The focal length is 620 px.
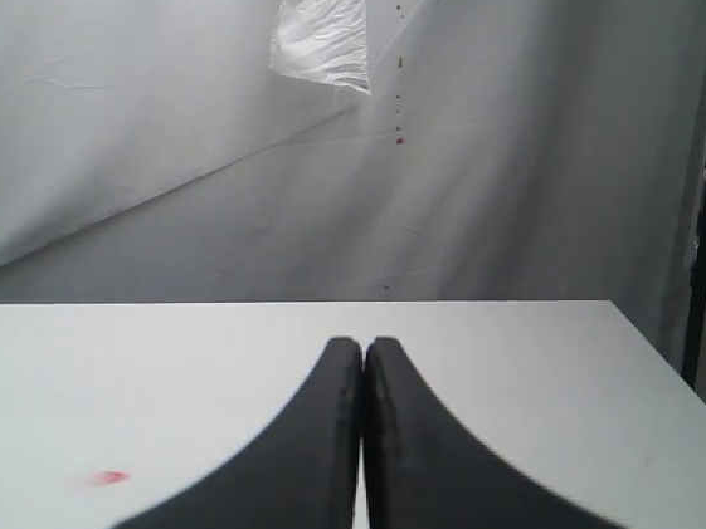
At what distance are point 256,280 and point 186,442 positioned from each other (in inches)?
21.41

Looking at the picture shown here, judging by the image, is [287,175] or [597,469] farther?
[287,175]

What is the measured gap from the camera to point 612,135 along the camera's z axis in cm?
94.6

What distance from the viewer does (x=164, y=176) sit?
0.94 metres

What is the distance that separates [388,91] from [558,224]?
351 mm

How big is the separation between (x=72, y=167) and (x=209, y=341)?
46.1 centimetres

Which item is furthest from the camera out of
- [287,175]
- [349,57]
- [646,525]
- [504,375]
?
[287,175]

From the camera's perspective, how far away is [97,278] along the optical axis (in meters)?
1.01

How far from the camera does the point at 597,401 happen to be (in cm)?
53.3

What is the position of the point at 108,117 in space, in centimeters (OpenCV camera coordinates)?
(-35.5, -21.5, 90.2)

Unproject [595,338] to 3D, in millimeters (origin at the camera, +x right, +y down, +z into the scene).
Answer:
(245, 74, 631)

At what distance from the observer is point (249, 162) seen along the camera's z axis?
0.94m

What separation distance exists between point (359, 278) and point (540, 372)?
484 millimetres

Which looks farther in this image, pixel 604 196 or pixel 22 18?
pixel 604 196

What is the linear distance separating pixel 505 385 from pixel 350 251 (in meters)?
0.49

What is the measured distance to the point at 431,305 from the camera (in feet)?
2.31

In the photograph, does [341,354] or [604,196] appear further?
[604,196]

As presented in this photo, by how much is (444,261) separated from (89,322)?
1.824 ft

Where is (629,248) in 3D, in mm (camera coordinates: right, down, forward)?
(451, -27, 1016)

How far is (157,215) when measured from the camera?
0.97 m

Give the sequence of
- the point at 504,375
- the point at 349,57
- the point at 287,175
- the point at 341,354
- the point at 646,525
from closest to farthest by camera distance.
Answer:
the point at 341,354 → the point at 646,525 → the point at 504,375 → the point at 349,57 → the point at 287,175

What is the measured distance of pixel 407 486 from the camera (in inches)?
2.66

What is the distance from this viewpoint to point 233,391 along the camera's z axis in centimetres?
55.0
